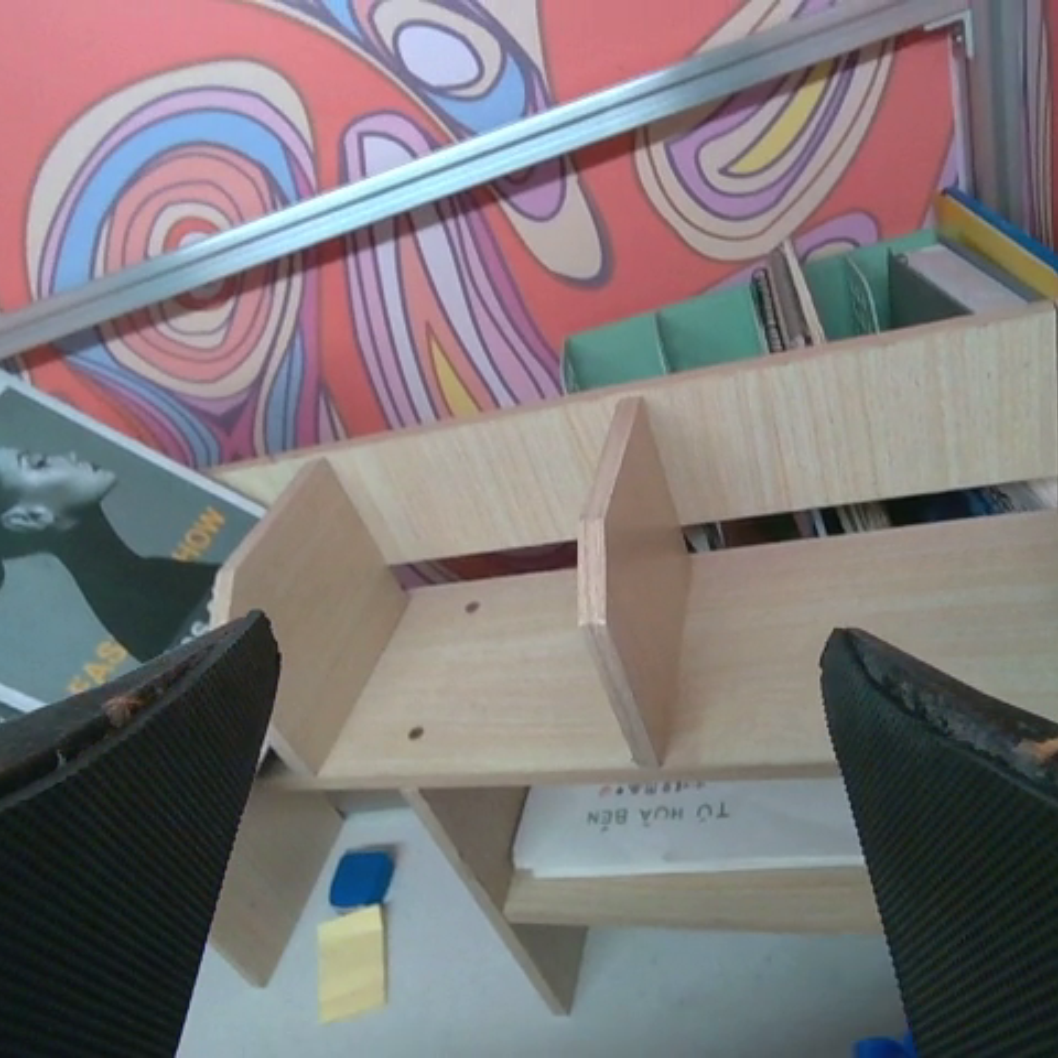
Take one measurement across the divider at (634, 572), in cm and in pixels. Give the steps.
Physical size ≈ 16.7 cm
Opposite edges: (634, 397), (634, 763)
Apparent size = 763 - 397 = 366 px
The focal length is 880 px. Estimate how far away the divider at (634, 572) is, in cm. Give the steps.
Depth = focal length · physical size / apparent size = 880 · 16.7 / 366 = 40.2 cm
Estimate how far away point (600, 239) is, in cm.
71.9
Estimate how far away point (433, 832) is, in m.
0.457
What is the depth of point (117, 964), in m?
0.097
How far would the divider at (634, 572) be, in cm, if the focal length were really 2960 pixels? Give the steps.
Depth = focal length · physical size / apparent size = 2960 · 16.7 / 366 = 135.1 cm
